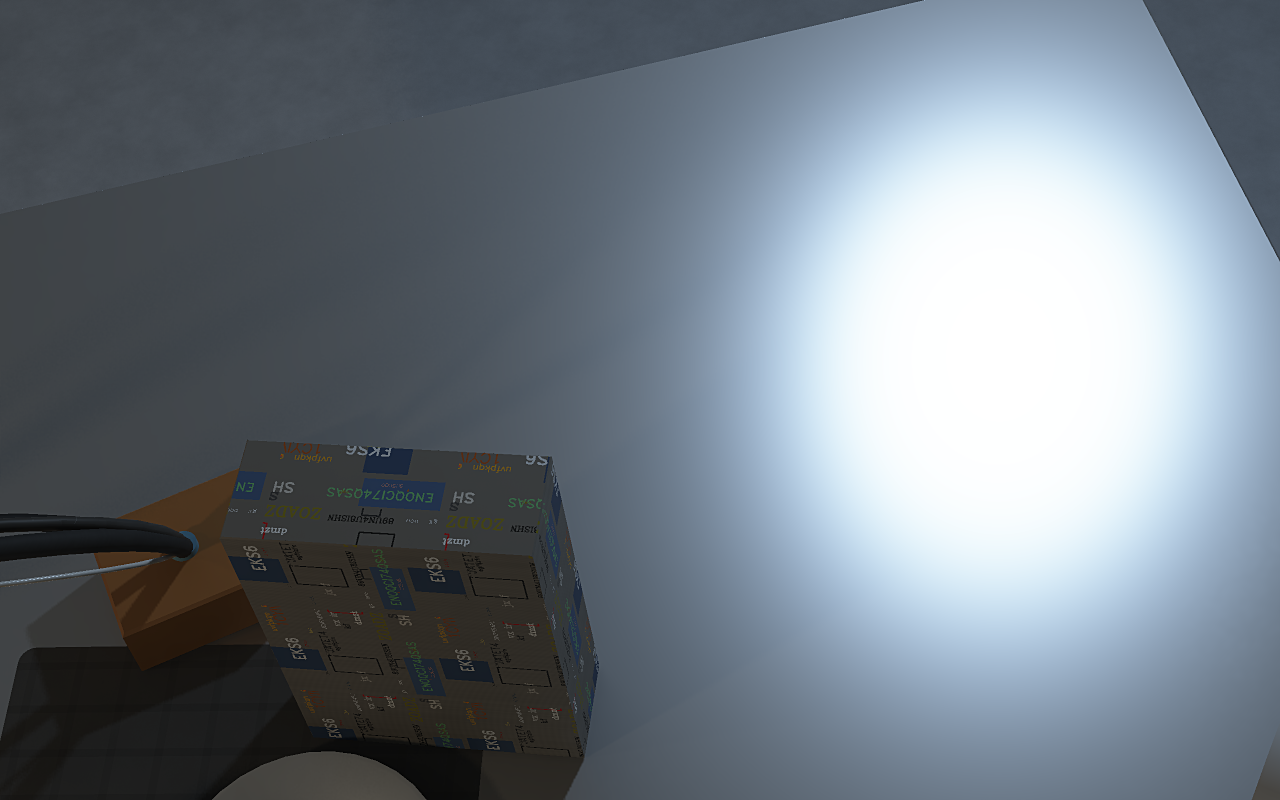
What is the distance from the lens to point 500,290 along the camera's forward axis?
4.897 ft

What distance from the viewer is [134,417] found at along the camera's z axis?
4.787 ft

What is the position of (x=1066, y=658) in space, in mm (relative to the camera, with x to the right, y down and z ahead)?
(251, 152, 1289)

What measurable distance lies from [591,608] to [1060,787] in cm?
30.0

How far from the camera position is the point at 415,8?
9.350 ft

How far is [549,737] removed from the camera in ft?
4.148

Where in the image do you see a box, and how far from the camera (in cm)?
[417,594], 114.6 cm

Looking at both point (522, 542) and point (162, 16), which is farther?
point (162, 16)

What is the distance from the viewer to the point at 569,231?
151.8 centimetres

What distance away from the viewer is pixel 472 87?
2757 mm

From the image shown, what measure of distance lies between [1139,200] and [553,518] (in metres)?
0.548

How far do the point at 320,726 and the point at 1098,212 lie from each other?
2.042 feet

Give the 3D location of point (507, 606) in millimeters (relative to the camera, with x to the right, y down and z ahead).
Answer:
(-69, 108, 1144)

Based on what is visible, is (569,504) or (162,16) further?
(162,16)

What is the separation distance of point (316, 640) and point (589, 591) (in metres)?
0.206

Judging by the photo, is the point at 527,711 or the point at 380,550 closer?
the point at 380,550

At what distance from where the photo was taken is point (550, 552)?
1144 millimetres

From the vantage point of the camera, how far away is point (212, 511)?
1353 mm
